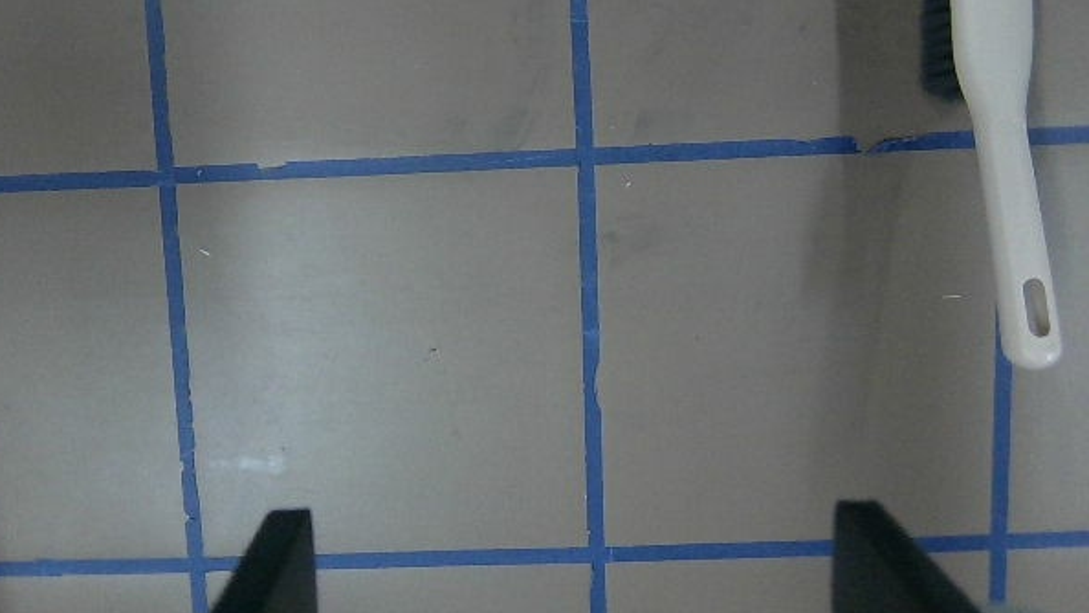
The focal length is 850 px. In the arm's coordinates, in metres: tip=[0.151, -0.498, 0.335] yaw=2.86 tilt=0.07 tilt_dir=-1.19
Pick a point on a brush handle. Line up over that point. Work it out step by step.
Brush handle: pixel (1025, 300)
Where the gripper would land: (553, 293)
Gap right in the image ≈ 0.226 m
Gap up in the image ≈ 0.005 m
Image right, in the arm's axes = (cos(yaw), sin(yaw)) = (cos(2.86), sin(2.86)) = (-0.961, 0.278)
Image up, in the arm's axes = (-sin(yaw), cos(yaw)) = (-0.278, -0.961)
Move = gap right × image right + gap up × image up = 0.226 × (-0.961, 0.278) + 0.005 × (-0.278, -0.961) = (-0.219, 0.058) m
New position = tip + move = (0.151, -0.498) + (-0.219, 0.058) = (-0.068, -0.440) m
Length of the move = √((-0.219)² + 0.058²) = 0.227 m
Lined up already (within 0.02 m)? 0.227 ≥ 0.02, so no
